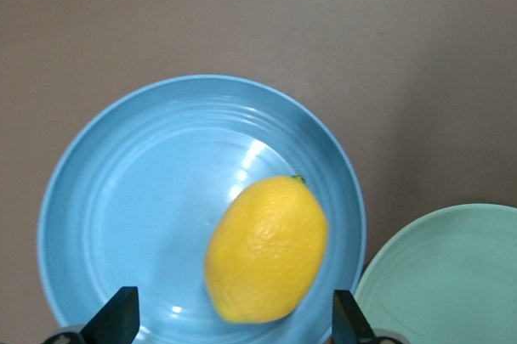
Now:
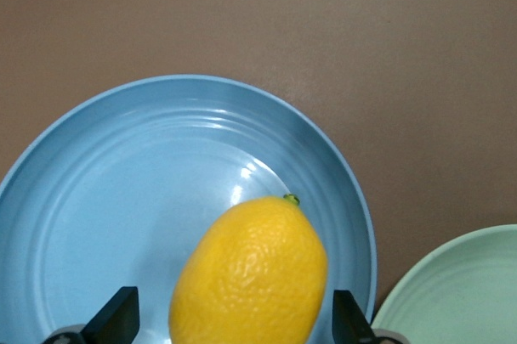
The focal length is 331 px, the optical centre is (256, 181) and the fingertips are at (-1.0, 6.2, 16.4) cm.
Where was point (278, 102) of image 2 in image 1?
[288, 100]
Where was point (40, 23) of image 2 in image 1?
[82, 24]
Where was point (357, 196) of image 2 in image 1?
[351, 178]
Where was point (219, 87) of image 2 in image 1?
[238, 85]
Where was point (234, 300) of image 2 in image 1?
[259, 249]
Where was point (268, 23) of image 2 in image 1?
[278, 31]
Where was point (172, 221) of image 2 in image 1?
[197, 196]
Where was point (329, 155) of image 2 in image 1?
[329, 144]
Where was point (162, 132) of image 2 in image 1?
[188, 122]
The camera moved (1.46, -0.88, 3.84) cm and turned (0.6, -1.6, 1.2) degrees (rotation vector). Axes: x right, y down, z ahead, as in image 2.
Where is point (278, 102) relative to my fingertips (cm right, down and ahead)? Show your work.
Match in image 1: (288, 100)
Lens distortion: small
With the camera's turn undone = (288, 100) rotated by (-0.6, 1.6, -1.2) degrees = (296, 103)
Disparity in x = 296 - 278 = 18 px
Pixels from centre = 296 - 256 = 40 px
Depth = (focal length * move right - pixels from centre * move ahead) / disparity = (331 * 1.46 - 40 * 3.84) / 18 = (483.26 - 153.6) / 18 = 329.66 / 18 = 18.3 cm
Right of the camera = (x - centre x) * depth / focal length = (278 - 256) * 18.3 / 331 = 1.2 cm
Down from the camera = (y - centre y) * depth / focal length = (102 - 181) * 18.3 / 331 = -4.4 cm
Offset = (right, down, depth) - fingertips = (1.2, -4.4, 18.3) - (-1.0, 6.2, 16.4) = (2.2, -10.6, 1.9) cm
Would closing now pinch that exact spot? no
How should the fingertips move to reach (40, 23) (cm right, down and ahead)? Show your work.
Match in image 1: (82, 24)
Lens distortion: small
With the camera's turn undone = (82, 24) rotated by (-0.6, 1.6, -1.2) degrees = (91, 34)
Disparity in x = 91 - 40 = 51 px
Pixels from centre = 91 - 256 = -165 px
Depth = (focal length * move right - pixels from centre * move ahead) / disparity = (331 * 1.46 - (-165) * 3.84) / 51 = (483.26 - (-633.6)) / 51 = 1116.86 / 51 = 21.9 cm
Right of the camera ~ -14.5 cm
Down from the camera ~ -10.6 cm
Offset = (right, down, depth) - fingertips = (-14.5, -10.6, 21.9) - (-1.0, 6.2, 16.4) = (-13.5, -16.8, 5.5) cm
Would closing now pinch that exact spot? no
